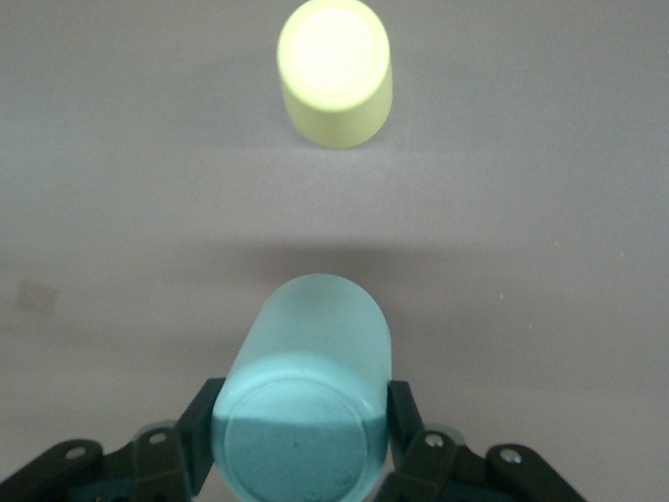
How far away from the viewer does the pale green cup seen at 307,403 sit in centimetres? Reply in plain English. About 12.0 cm from the camera.
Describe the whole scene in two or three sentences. A pale blue-green, cup-like object sits between two black gripper fingers at the bottom of the view. Farther away, a pale yellow-green, cup-like object with a bright top rests on a plain greyish surface. A small tan patch is visible on the surface at the left.
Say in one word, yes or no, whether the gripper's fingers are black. Yes
Depth reading at the yellow cup seen at 335,71 in centimetres? Reply in plain English. 20.1 cm or so.
Tell me: the spot at 494,93 or the spot at 301,98, which is nearer the camera? Reply in plain English. It's the spot at 301,98.
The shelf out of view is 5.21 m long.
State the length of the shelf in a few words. 5.21 m
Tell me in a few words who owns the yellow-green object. Can't tell from the photo.
Would the spot at 515,354 be more than 70 cm from the camera in this shot? True or false? False.
